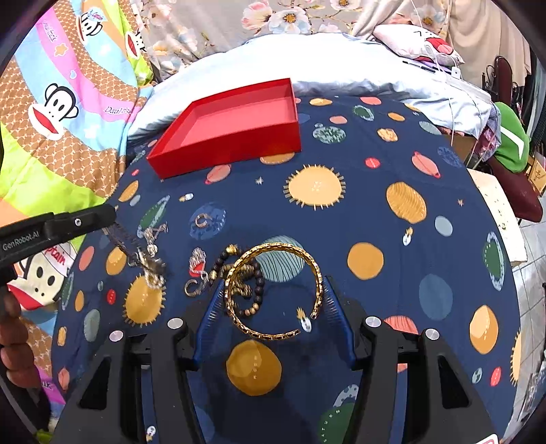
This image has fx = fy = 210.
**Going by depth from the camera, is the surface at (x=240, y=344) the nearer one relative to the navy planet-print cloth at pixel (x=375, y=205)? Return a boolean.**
true

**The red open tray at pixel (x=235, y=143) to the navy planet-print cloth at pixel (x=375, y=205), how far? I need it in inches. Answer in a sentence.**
The segment joining the red open tray at pixel (x=235, y=143) and the navy planet-print cloth at pixel (x=375, y=205) has a length of 7.6 inches.

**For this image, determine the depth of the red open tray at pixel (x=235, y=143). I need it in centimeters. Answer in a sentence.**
Looking through the camera, the red open tray at pixel (x=235, y=143) is about 26.7 centimeters away.

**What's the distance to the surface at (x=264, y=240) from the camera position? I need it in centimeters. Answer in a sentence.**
The depth of the surface at (x=264, y=240) is 21.1 centimeters.

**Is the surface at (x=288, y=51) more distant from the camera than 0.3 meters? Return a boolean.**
true

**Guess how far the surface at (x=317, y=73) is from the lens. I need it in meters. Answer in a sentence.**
Relative to the camera, the surface at (x=317, y=73) sits at a depth of 0.407 meters.

